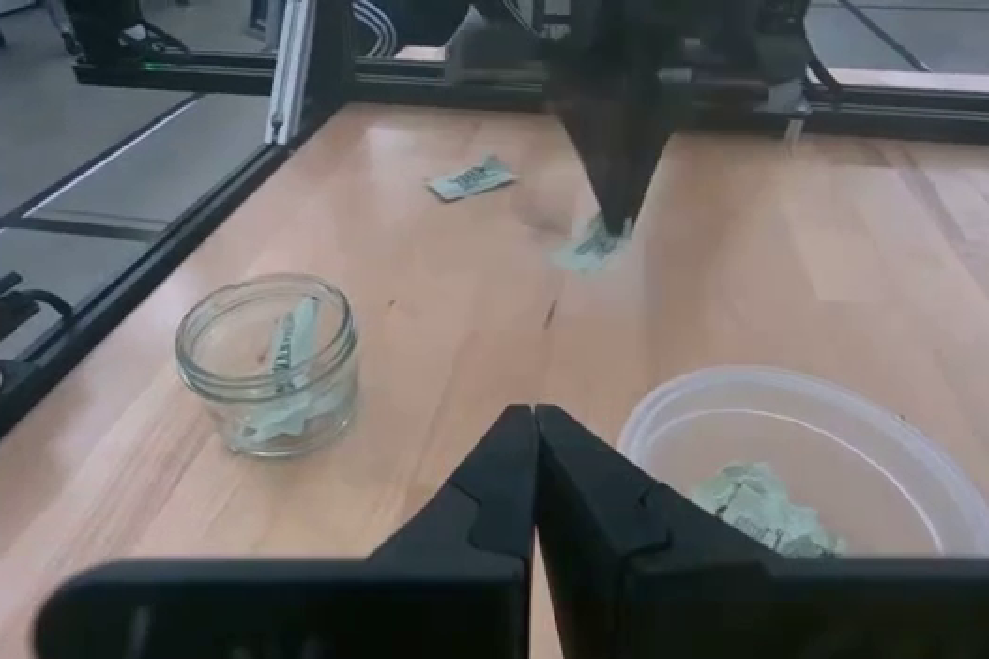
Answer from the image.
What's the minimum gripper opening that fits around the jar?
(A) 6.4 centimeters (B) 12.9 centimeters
A
